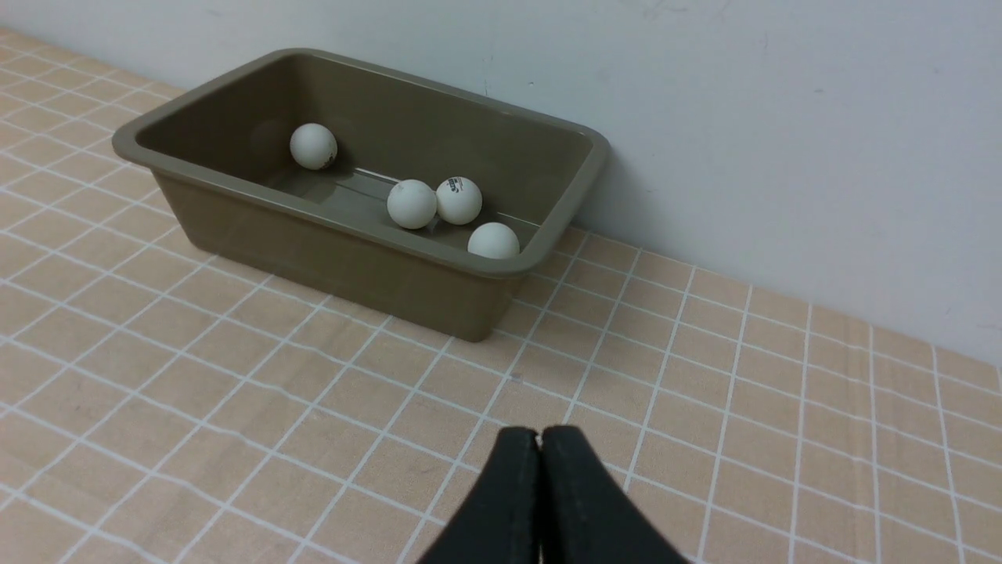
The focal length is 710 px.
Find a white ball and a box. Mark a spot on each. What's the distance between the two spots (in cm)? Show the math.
White ball: at (311, 143), depth ≈ 61.3 cm
Box: at (293, 220), depth ≈ 45.4 cm
Gap across the image ≈ 9.0 cm
Depth gap = 61.3 - 45.4 = 15.9 cm
Distance = √(gap across the image² + depth gap²) = √(9.0² + 15.9²) = 18.3 cm
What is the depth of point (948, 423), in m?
0.500
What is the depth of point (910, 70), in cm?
47.2
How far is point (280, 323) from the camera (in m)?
0.483
